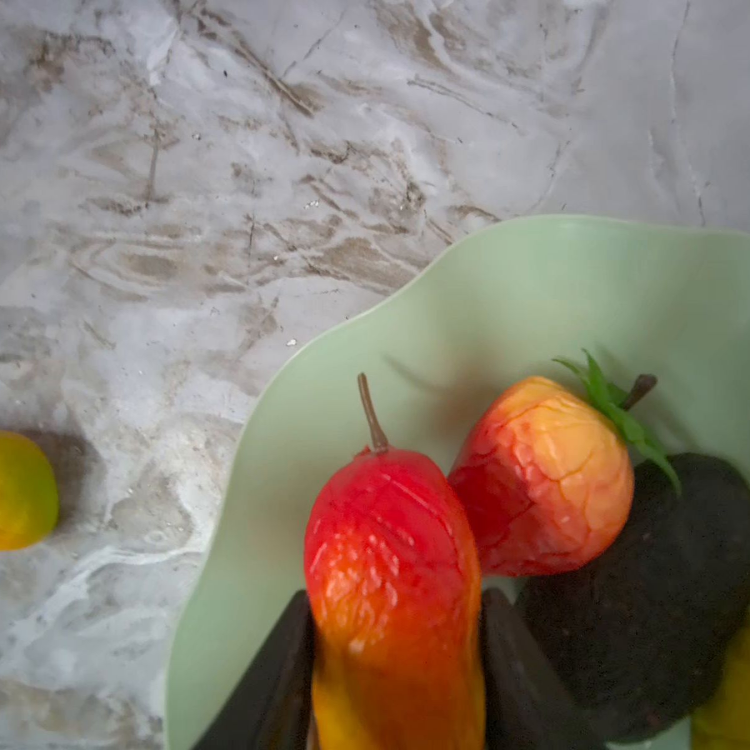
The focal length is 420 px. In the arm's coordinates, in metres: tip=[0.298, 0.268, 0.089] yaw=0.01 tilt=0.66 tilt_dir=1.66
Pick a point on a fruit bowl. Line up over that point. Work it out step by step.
Fruit bowl: at (652, 260)
Where the gripper would land: (394, 609)
Error right in the picture ≈ 0.069 m
Error up in the picture ≈ 0.079 m
Picture right, in the arm's axes = (cos(yaw), sin(yaw)) = (cos(0.01), sin(0.01)) = (1.000, 0.010)
Picture up, in the arm's axes = (-sin(yaw), cos(yaw)) = (-0.010, 1.000)
Move = error right × picture right + error up × picture up = 0.069 × (1.000, 0.010) + 0.079 × (-0.010, 1.000) = (0.068, 0.080) m
Target = tip + move = (0.298, 0.268) + (0.068, 0.080) = (0.366, 0.348) m
Distance to move = √(0.068² + 0.080²) = 0.105 m
Lined up before the move (within 0.02 m)? 0.105 ≥ 0.02, so no
